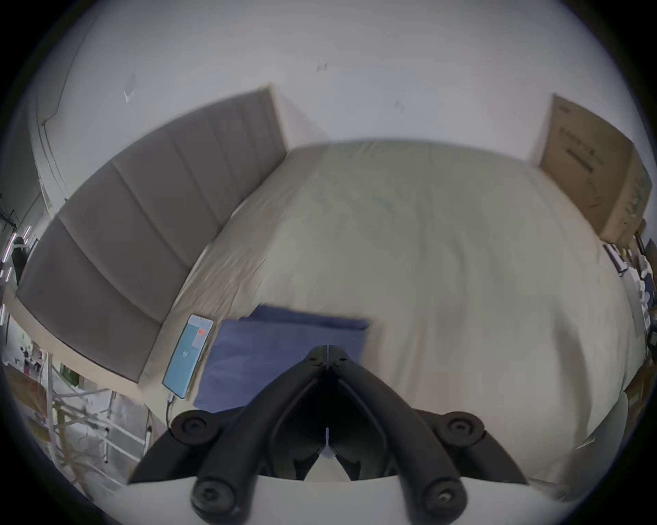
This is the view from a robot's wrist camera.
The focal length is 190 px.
(1) how far behind pixel (207, 115), depth-wise, is pixel (274, 133)? Give it in cm. Return JSON.
Solution: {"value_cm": 36.2}
(2) Along the viewing direction, how far away is pixel (214, 182)? Give it in cm. Return JSON.
Solution: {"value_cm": 47.8}
(3) Checking: how far is pixel (171, 237) from my camera right now? Give it in cm. Return JSON.
Solution: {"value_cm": 36.7}
(4) Nearer to camera: pixel (222, 242), or pixel (462, 125)? Return JSON.
Solution: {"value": "pixel (222, 242)"}
(5) how far away is pixel (433, 110) from the camera in this shot
Give it in cm. Return JSON.
Solution: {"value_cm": 63.0}
(6) how far between pixel (171, 237) and pixel (274, 133)
Give it in cm. Return JSON.
Solution: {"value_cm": 67.0}
(7) Any idea how far pixel (433, 110) is from pixel (214, 182)? Give it in cm. Return JSON.
Solution: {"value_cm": 95.6}
